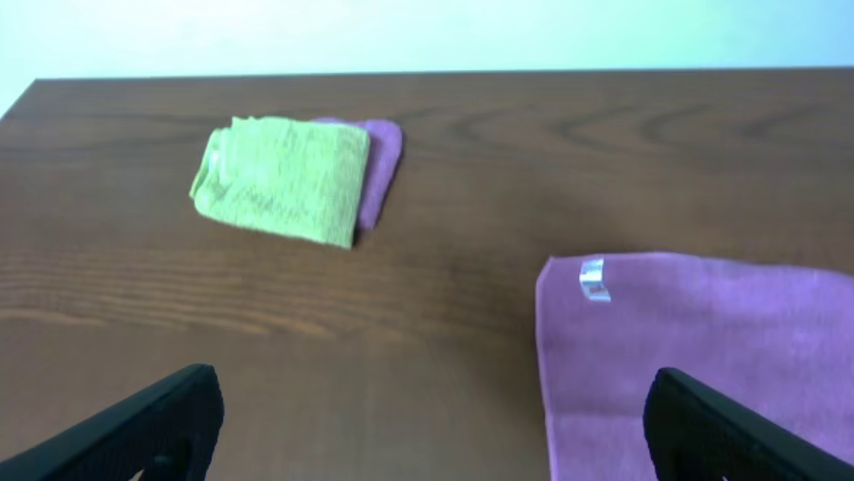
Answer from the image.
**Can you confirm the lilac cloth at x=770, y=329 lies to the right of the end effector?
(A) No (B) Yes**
B

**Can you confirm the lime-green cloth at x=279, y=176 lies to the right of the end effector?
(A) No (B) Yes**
A

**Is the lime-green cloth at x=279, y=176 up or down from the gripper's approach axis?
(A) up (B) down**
B

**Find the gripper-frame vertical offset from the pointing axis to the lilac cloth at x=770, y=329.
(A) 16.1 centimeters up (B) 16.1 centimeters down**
B

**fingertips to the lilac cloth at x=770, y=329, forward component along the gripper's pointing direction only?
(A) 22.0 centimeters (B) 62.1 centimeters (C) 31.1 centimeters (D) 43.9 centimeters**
A

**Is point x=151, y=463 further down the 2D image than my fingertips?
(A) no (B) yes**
B

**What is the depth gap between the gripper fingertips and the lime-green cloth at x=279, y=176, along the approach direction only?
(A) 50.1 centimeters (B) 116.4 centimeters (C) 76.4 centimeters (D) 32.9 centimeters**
D

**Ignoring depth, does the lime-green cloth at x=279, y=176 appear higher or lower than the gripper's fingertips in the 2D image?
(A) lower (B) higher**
B

